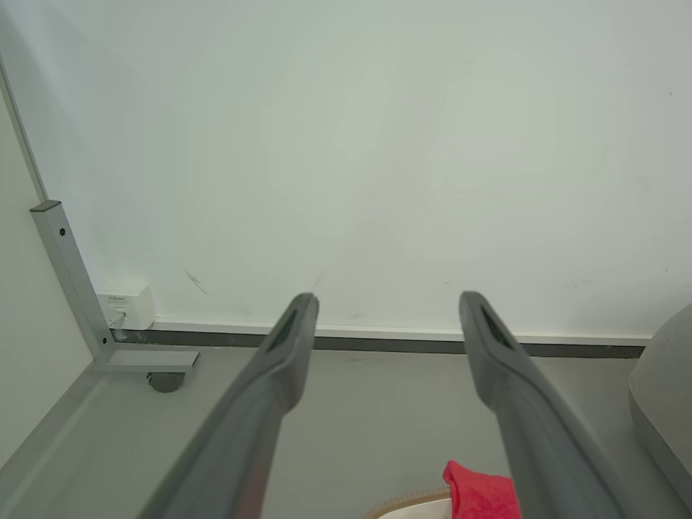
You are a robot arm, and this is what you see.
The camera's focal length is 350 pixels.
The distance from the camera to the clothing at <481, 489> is 401 millimeters.
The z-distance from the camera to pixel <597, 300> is 743 millimeters.
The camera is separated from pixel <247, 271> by 765 millimeters.
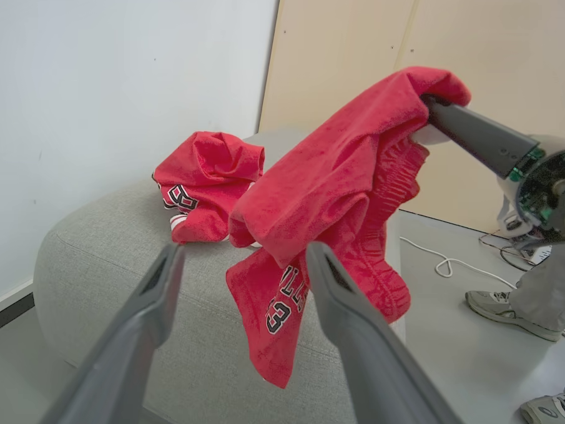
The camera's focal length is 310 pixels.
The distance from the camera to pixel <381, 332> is 72 millimeters.
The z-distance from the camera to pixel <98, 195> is 757 millimeters.
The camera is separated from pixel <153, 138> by 904 millimeters.
